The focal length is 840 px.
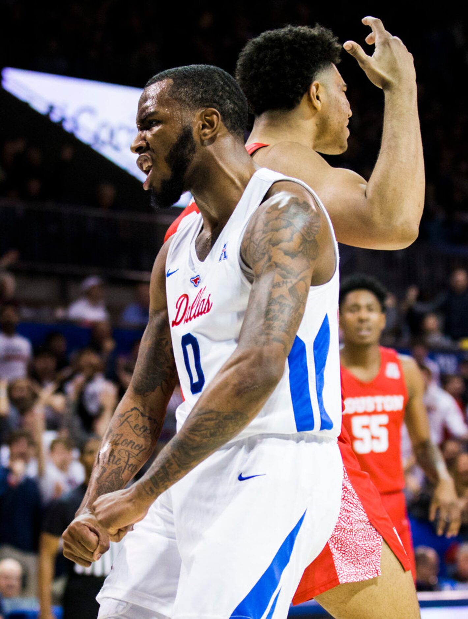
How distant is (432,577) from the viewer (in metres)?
6.34

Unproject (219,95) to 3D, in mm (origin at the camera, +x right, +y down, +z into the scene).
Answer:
(-37, -545, 2146)

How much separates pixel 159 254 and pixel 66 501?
322 centimetres

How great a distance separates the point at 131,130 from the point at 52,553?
8518 millimetres

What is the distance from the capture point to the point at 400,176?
89.9 inches

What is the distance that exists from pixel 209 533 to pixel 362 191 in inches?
40.2

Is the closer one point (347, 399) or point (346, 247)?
point (347, 399)

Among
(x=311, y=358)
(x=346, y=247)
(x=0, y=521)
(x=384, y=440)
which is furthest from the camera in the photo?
(x=346, y=247)

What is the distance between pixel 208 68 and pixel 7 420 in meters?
5.21

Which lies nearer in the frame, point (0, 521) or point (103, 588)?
point (103, 588)

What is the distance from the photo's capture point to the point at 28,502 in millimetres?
5906

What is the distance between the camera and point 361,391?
4.46 metres

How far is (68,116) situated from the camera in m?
12.0

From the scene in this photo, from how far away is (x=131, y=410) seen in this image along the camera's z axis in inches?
95.6

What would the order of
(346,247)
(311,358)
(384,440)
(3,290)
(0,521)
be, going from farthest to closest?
(346,247)
(3,290)
(0,521)
(384,440)
(311,358)

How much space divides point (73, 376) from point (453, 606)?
4.15 metres

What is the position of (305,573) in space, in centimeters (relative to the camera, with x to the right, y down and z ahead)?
(19, 71, 228)

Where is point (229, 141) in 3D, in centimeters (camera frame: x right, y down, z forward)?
(-1, -43, 215)

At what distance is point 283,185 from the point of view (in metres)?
2.05

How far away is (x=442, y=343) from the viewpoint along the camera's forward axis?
34.8 feet

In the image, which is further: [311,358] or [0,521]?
[0,521]

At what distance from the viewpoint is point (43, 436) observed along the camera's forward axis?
660 cm

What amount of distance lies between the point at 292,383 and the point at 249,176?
0.55m
